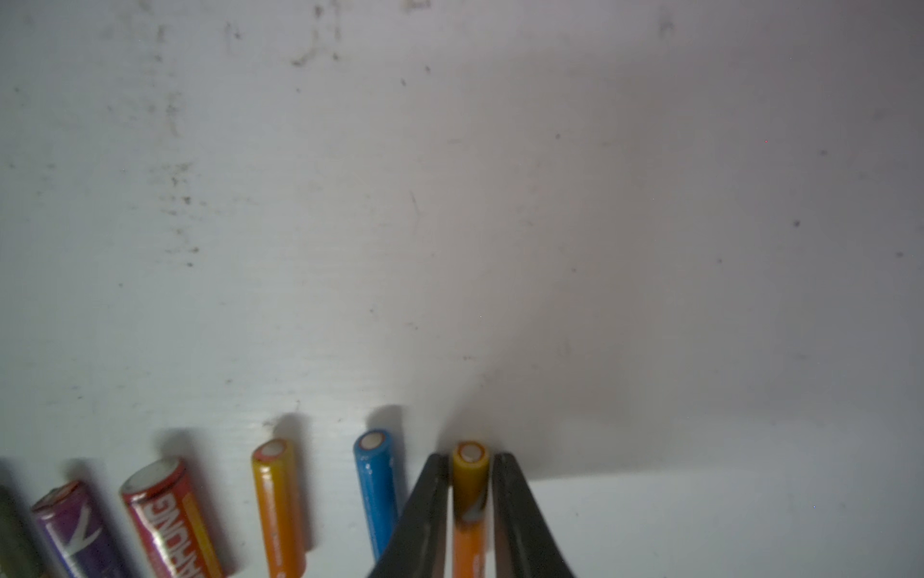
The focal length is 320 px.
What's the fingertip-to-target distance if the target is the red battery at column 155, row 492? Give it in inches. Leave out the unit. 3.3
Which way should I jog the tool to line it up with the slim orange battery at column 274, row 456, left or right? left
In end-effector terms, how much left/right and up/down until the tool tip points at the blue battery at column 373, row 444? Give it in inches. left by 1.0, up by 0.6
